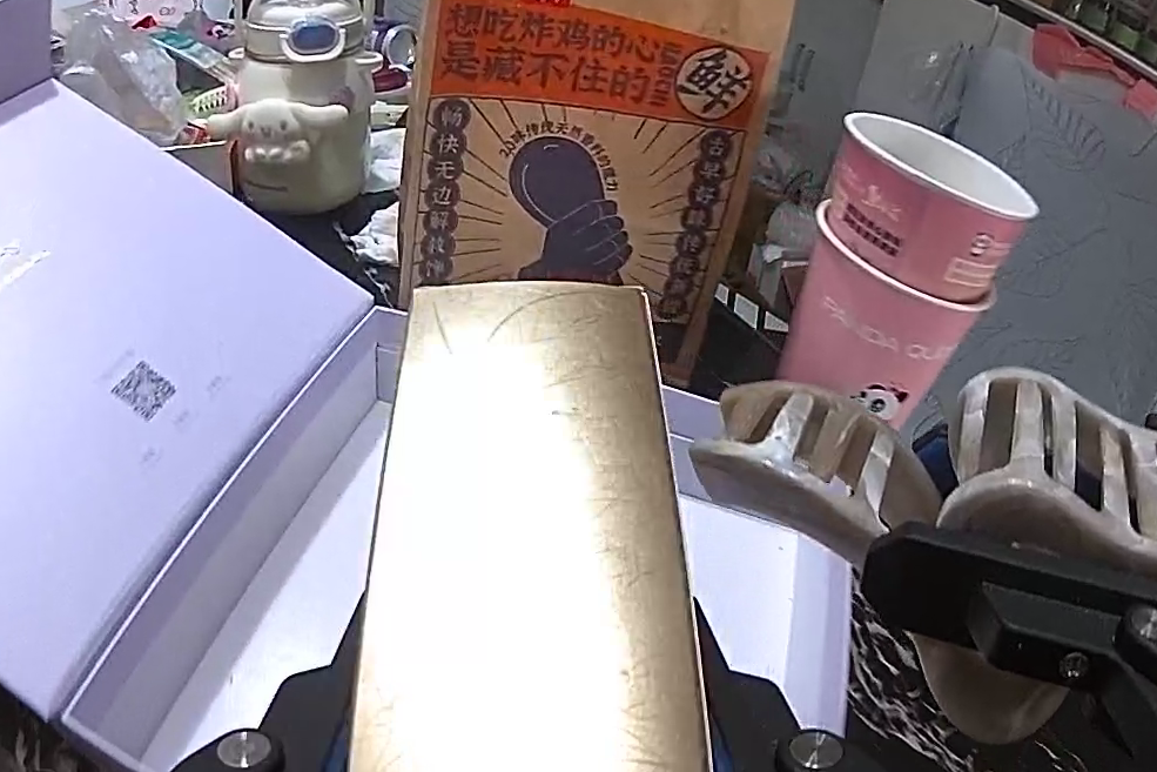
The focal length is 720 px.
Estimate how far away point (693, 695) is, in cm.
8.4
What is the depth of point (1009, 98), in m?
0.64
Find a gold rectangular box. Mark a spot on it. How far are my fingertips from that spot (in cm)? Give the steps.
Where the fingertips would meet: pixel (521, 612), depth ~ 13.1 cm
Gold rectangular box: pixel (527, 736), depth ~ 8.0 cm
Forward = object depth - fingertip depth = 8.0 - 13.1 = -5.1 cm
Right of the fingertips ~ 0.1 cm
Down from the fingertips ~ 0.2 cm
Distance = sqrt(forward**2 + right**2 + down**2) = sqrt((-5.1)**2 + 0.1**2 + 0.2**2) = 5.1 cm
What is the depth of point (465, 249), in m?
0.31
